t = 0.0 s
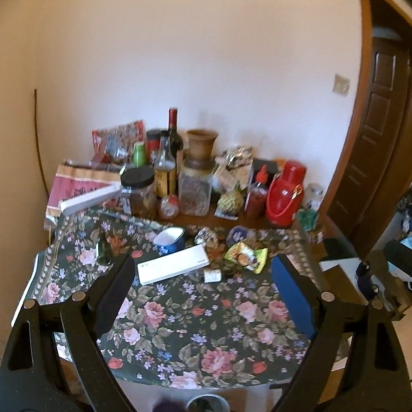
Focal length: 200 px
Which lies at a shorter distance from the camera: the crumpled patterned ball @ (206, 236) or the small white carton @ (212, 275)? small white carton
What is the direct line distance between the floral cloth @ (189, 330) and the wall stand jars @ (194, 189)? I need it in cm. 36.3
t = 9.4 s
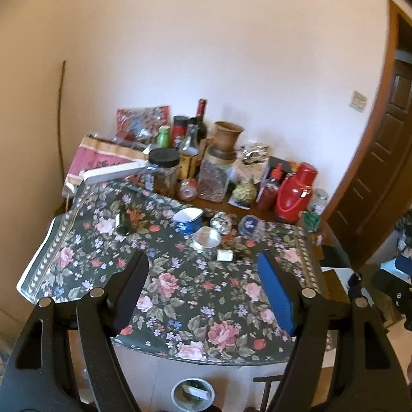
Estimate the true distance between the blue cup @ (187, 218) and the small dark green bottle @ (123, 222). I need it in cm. 16.2
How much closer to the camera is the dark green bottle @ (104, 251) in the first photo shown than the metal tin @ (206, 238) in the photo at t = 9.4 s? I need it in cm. 8.0
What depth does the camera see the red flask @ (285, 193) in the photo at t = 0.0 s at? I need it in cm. 50.6
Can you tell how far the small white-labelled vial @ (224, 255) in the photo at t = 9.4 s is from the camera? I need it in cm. 44.3
